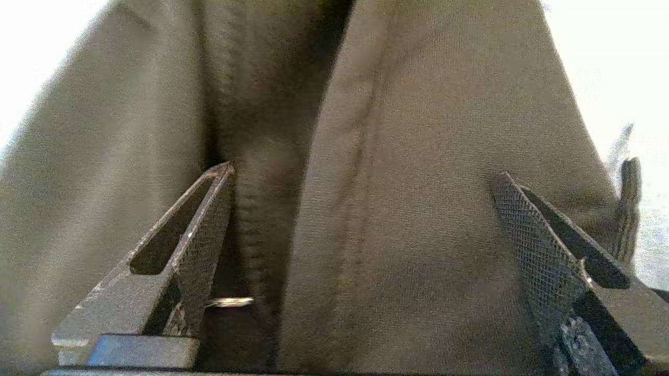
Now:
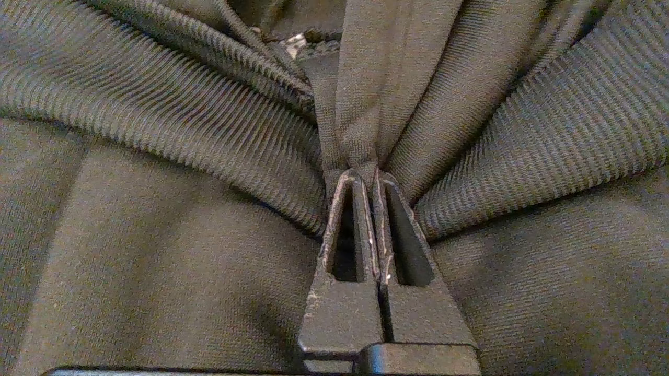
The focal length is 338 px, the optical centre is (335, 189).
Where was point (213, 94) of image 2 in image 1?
out of view
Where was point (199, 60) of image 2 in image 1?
out of view
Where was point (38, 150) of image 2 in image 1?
out of view
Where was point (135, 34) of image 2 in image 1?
out of view
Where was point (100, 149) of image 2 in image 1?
out of view
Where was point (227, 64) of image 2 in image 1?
out of view
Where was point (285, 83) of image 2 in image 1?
out of view
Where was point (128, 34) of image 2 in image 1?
out of view
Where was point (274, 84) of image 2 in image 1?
out of view
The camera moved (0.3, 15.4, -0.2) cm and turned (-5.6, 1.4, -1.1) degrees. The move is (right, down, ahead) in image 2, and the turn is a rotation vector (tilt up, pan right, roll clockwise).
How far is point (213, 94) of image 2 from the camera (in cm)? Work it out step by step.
In image 1: out of view, so can't triangulate
Estimated depth ≈ 12.5 cm
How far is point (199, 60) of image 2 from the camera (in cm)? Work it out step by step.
In image 1: out of view, so can't triangulate
Estimated depth ≈ 12.6 cm
